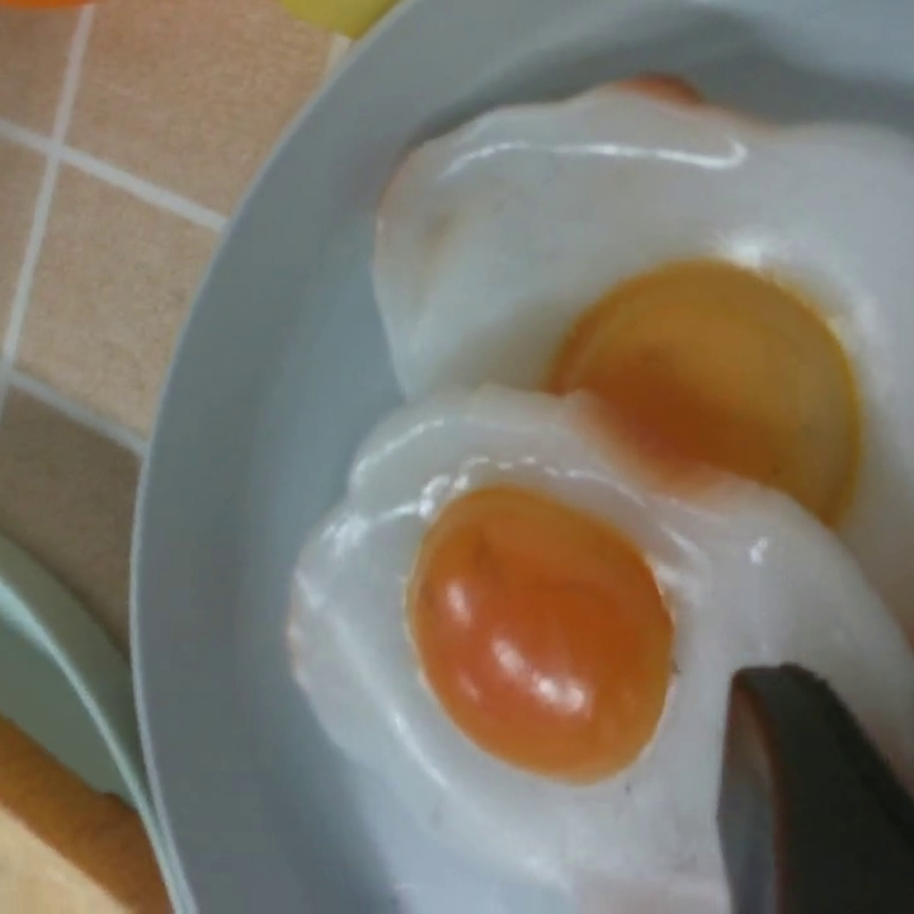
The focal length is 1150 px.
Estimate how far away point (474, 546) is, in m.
0.126
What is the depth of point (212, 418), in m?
0.161
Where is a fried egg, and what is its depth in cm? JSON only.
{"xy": [678, 258], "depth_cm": 12.9}
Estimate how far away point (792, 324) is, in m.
0.123
